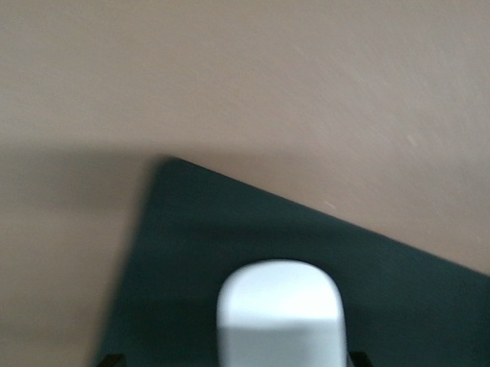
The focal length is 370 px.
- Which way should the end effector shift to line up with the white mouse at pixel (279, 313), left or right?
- Right.
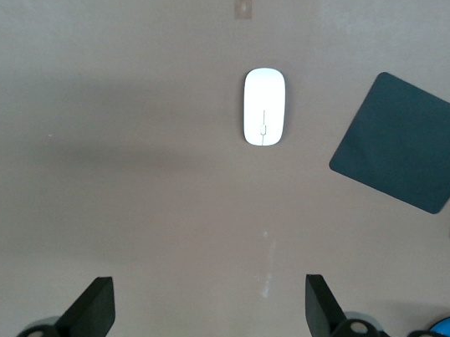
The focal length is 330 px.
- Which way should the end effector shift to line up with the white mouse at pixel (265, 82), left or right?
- Right.
